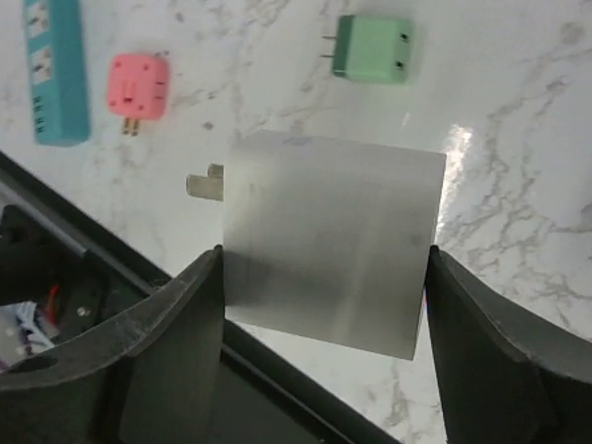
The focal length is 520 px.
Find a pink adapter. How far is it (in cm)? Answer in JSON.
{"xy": [137, 92], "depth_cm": 46.3}
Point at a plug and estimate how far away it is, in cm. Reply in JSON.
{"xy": [373, 45], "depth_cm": 33.0}
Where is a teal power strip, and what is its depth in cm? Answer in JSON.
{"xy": [51, 8], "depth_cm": 51.3}
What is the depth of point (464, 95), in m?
0.326
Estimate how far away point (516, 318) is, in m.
0.094
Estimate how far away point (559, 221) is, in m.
0.297
